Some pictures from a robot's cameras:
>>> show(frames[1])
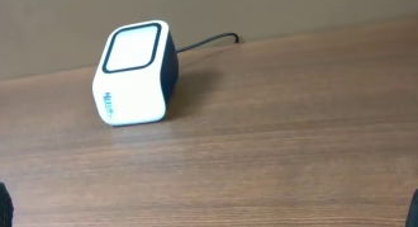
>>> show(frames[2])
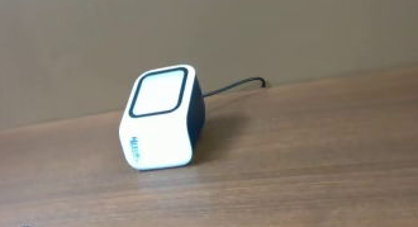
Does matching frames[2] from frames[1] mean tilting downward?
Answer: no
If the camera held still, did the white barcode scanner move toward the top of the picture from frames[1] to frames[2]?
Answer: no
